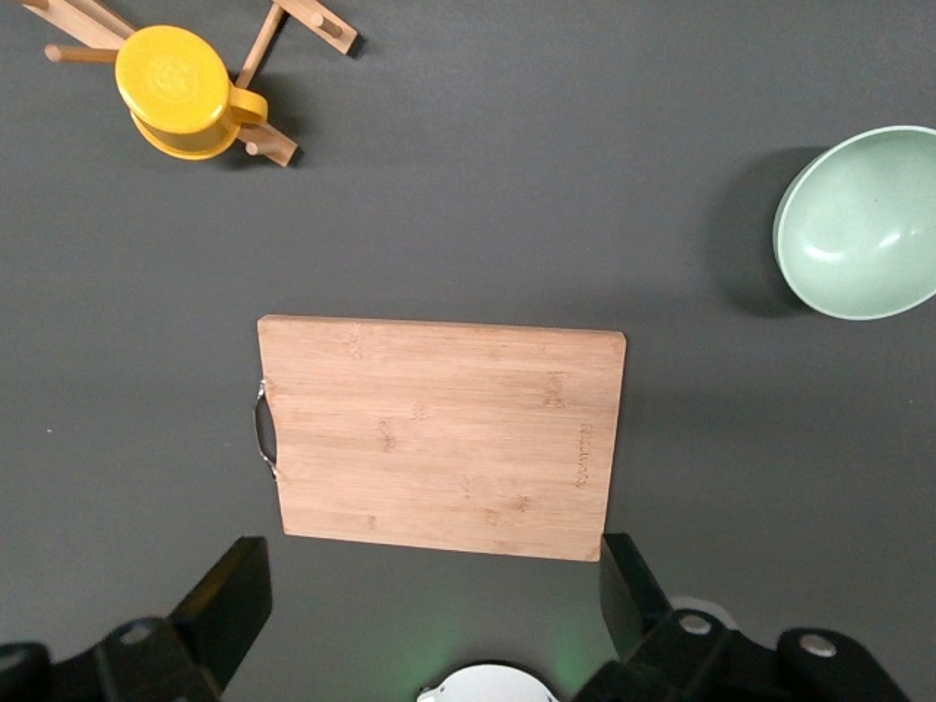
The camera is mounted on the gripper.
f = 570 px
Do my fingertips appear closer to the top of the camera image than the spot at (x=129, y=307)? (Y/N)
N.
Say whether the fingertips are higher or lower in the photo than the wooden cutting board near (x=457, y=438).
Lower.
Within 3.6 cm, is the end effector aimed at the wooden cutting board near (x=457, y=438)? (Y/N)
N
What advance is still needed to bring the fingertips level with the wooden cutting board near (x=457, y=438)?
36.8 cm.
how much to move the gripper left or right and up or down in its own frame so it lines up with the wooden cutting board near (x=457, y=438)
0.5 cm to the left; 4.6 cm down.
